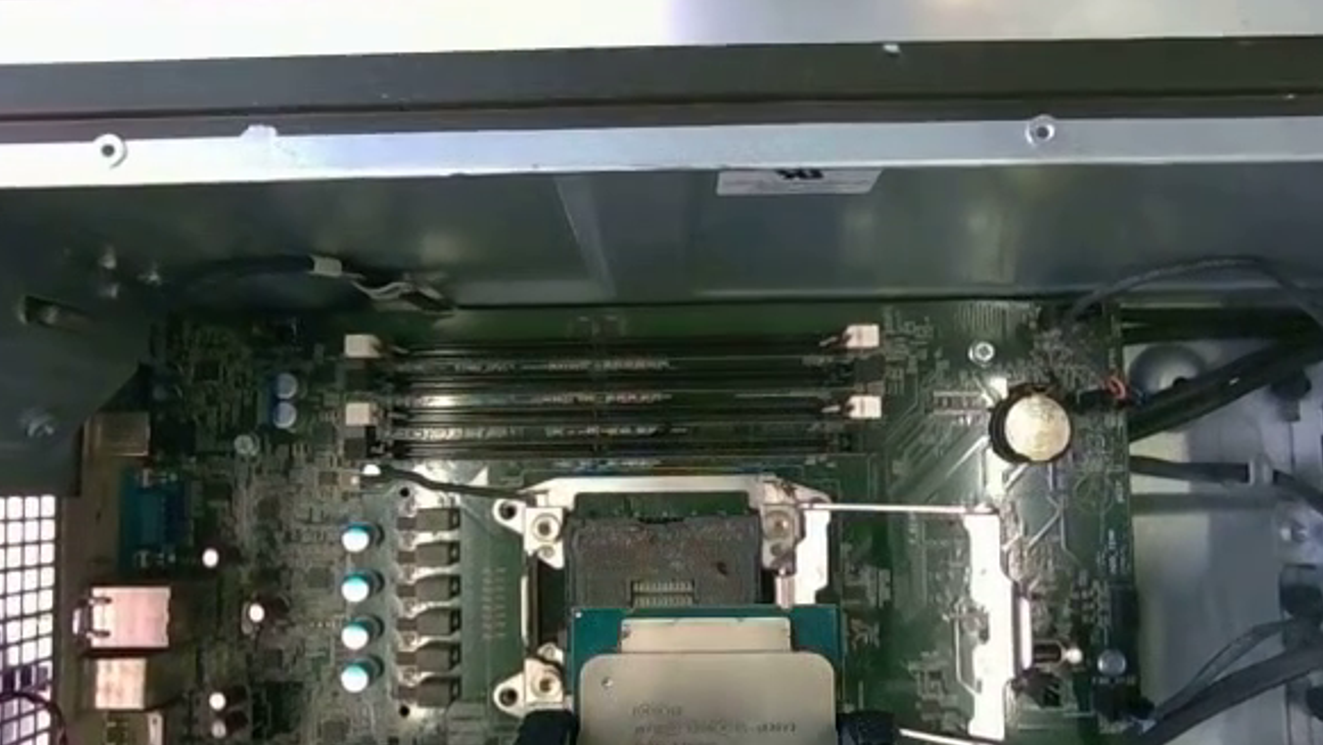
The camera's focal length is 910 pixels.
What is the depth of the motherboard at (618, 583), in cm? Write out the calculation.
True size: about 30.3 cm
Endpoints: (88, 612), (1131, 555)
Apparent size = sqrt((1131 - 88)^2 + (612 - 555)^2) = 1045 px
Depth = focal length * true size / apparent size = 910 * 30.3 / 1045 = 26.4 cm
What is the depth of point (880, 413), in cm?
27.6
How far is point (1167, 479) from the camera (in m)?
0.288
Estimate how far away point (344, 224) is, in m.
0.205
